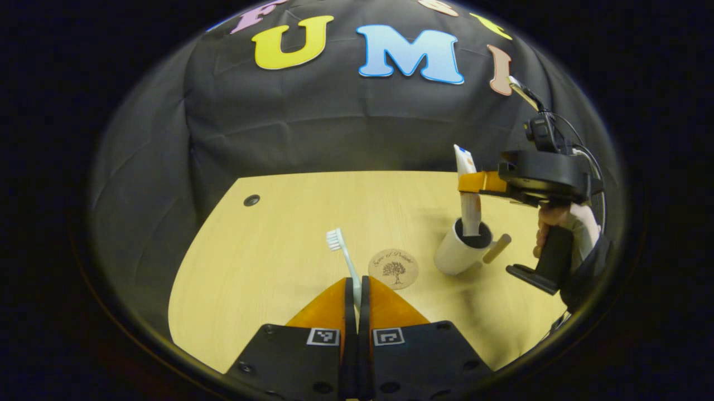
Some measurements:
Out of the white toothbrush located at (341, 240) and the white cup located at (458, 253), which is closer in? The white toothbrush.
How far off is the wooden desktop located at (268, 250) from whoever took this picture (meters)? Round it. 0.37 meters.
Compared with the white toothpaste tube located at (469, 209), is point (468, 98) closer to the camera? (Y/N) N.
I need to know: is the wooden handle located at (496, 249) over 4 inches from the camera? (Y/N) Y.
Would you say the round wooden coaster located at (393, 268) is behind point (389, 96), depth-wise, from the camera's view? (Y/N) N.
